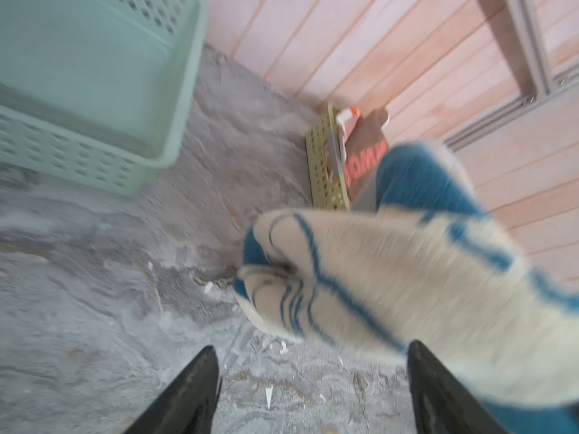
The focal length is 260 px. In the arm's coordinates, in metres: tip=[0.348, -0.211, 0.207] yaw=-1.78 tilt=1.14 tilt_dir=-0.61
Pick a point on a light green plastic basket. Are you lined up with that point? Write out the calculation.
Light green plastic basket: pixel (75, 46)
Where the gripper would land if it went straight down: (155, 365)
Offset right in the picture ≈ -0.155 m
Offset up in the picture ≈ 0.284 m
Picture right, in the arm's axes = (cos(yaw), sin(yaw)) = (cos(-1.78), sin(-1.78)) = (-0.208, -0.978)
Picture up, in the arm's axes = (-sin(yaw), cos(yaw)) = (0.978, -0.208)
Move = offset right × picture right + offset up × picture up = -0.155 × (-0.208, -0.978) + 0.284 × (0.978, -0.208) = (0.310, 0.093) m
Goal = tip + move = (0.348, -0.211) + (0.310, 0.093) = (0.658, -0.118) m
Distance to move = √(0.310² + 0.093²) = 0.324 m
Lined up (within 0.02 m)? 0.324 ≥ 0.02, so no
